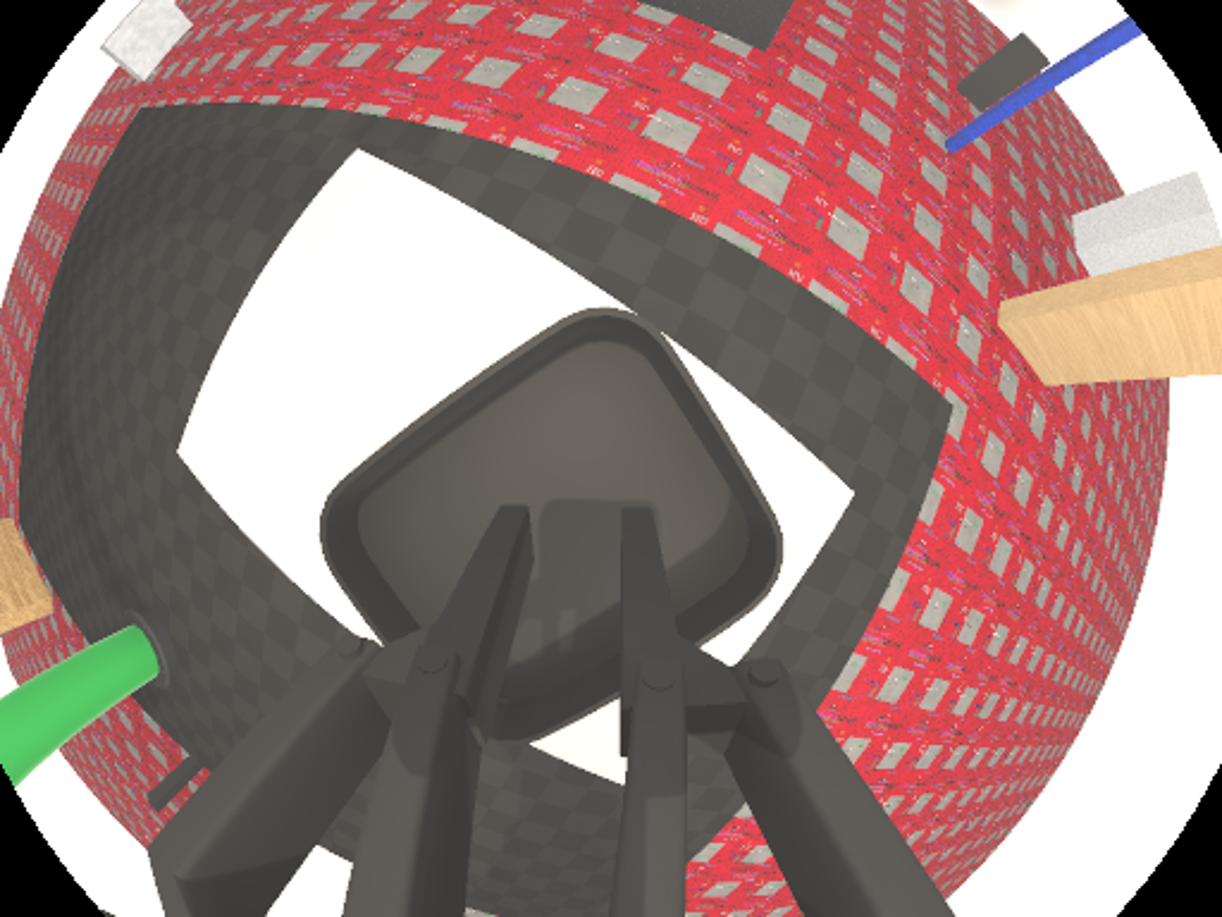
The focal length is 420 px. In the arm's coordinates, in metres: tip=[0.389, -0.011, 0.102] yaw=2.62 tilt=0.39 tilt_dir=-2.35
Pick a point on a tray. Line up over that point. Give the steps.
Tray: at (576, 483)
Going straight down, the gripper lands at: (574, 477)
Gap right in the picture ≈ 0.001 m
Gap up in the picture ≈ -0.004 m
Picture right, in the arm's axes = (cos(yaw), sin(yaw)) = (cos(2.62), sin(2.62)) = (-0.867, 0.498)
Picture up, in the arm's axes = (-sin(yaw), cos(yaw)) = (-0.498, -0.867)
Move = gap right × picture right + gap up × picture up = 0.001 × (-0.867, 0.498) + (-0.004) × (-0.498, -0.867) = (0.001, 0.004) m
New position = tip + move = (0.389, -0.011) + (0.001, 0.004) = (0.390, -0.007) m
Length of the move = √(0.001² + 0.004²) = 0.004 m
Lined up to begin with (within 0.02 m)? 0.004 < 0.02, so yes
